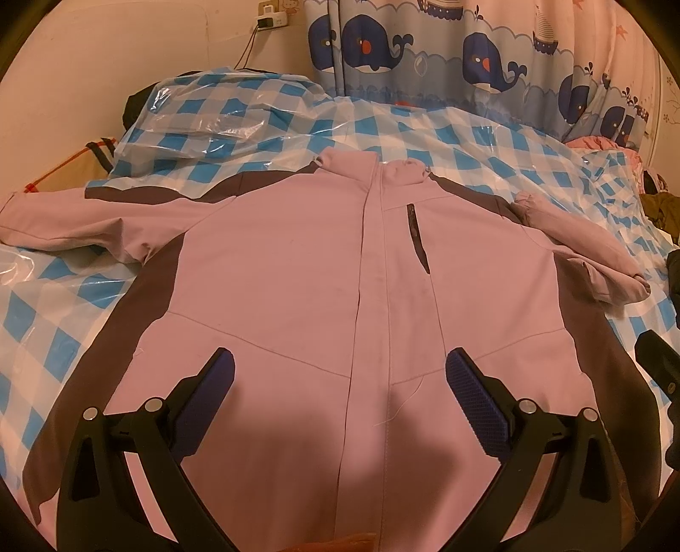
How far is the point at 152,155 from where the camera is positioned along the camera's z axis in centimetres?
40.8

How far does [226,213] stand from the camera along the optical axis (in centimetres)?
31.6

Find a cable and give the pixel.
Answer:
(255, 31)

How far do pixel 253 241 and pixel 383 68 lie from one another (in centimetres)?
86.7

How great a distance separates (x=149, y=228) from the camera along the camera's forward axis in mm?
254

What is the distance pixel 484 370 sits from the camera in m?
0.172

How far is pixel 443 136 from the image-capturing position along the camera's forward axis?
1.777 ft

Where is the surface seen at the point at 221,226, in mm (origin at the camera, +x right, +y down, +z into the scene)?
(-143, -61, 300)

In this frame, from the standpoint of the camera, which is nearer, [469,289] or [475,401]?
[475,401]

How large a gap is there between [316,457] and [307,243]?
0.688 feet

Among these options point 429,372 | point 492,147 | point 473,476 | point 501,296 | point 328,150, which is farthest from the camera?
point 492,147

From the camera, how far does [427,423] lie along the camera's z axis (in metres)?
0.154

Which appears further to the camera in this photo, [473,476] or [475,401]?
[473,476]

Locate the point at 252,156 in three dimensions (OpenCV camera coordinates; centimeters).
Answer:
(-17.2, -24.1, 47.7)

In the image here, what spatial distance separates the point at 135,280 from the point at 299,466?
267 millimetres

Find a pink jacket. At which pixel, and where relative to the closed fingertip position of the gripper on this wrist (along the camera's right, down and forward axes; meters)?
[297, 263], offset (-0.040, -0.047, 0.133)

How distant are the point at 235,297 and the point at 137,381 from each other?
126 millimetres

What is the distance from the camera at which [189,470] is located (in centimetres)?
12.2

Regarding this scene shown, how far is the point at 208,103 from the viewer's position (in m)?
0.454
